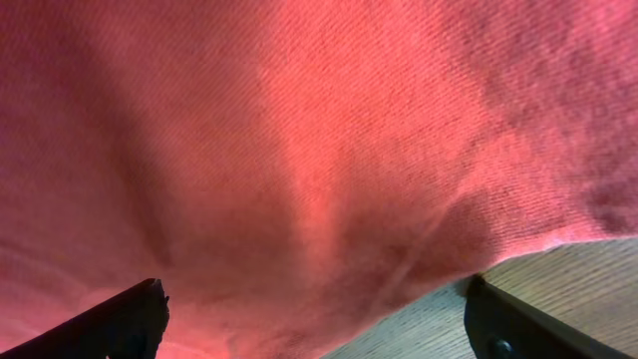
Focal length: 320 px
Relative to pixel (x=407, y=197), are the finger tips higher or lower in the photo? The finger tips are lower in the photo.
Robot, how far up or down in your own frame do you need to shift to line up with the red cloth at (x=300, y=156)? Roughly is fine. Should be 4 cm up.
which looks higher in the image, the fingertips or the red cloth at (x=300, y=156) The red cloth at (x=300, y=156) is higher in the image.
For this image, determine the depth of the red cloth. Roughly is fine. I'd estimate 8 cm.
